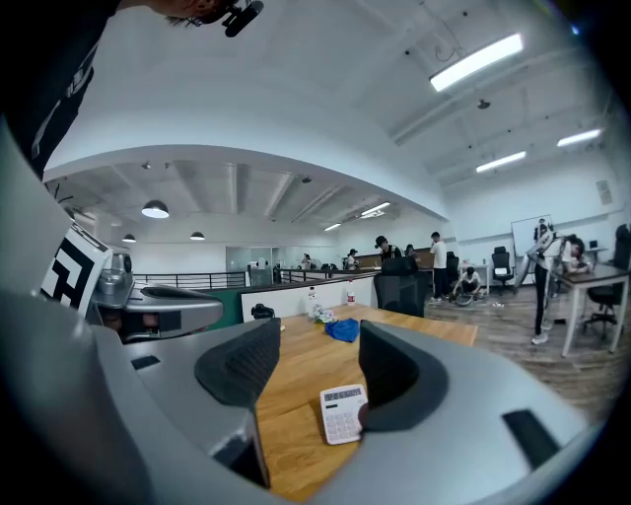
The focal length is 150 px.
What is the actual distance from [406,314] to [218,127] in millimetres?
2306

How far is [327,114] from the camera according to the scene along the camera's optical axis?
60.34 inches

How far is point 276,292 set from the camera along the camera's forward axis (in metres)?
1.003

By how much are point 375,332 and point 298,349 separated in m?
0.663

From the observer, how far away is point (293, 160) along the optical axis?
49.17 inches

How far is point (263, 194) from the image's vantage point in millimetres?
4455

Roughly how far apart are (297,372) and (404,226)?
5.096m

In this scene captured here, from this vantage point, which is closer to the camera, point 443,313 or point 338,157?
point 338,157

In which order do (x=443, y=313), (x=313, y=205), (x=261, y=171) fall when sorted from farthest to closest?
(x=313, y=205) → (x=261, y=171) → (x=443, y=313)

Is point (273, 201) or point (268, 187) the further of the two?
point (273, 201)

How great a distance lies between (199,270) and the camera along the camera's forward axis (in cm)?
442.8

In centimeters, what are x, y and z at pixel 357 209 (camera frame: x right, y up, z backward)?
(137.4, 137.8, -486.7)

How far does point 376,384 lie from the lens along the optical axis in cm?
6.5

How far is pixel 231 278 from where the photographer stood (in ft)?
16.109

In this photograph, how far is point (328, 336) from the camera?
0.704 metres

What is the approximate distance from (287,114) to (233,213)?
14.991 feet

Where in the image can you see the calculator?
(341, 413)

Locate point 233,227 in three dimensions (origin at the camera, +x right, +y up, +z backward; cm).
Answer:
(-303.2, 83.3, -498.3)
